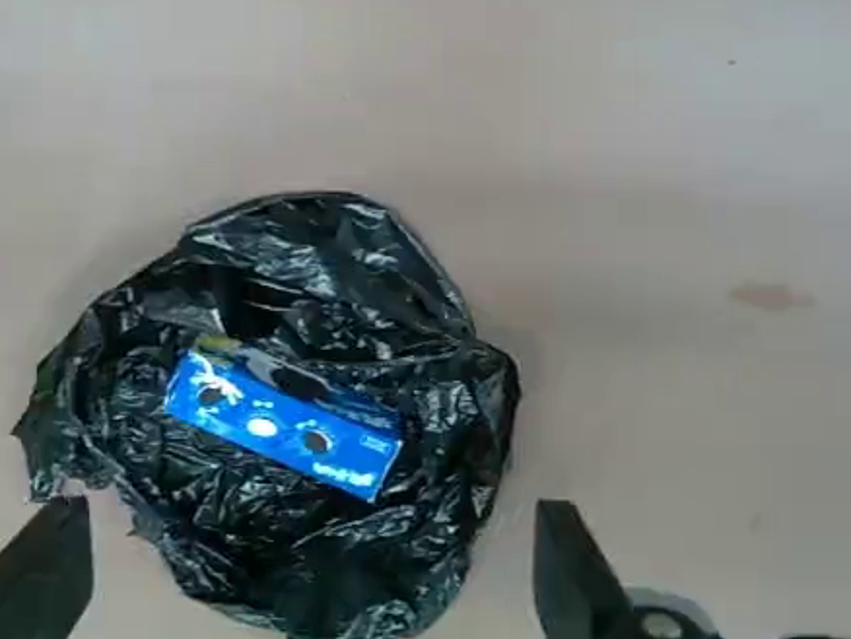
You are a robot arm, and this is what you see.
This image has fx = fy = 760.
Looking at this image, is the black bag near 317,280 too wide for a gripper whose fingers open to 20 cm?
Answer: yes
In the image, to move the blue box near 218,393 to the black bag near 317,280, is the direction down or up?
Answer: up
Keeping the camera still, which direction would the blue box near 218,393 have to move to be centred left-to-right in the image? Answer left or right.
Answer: right
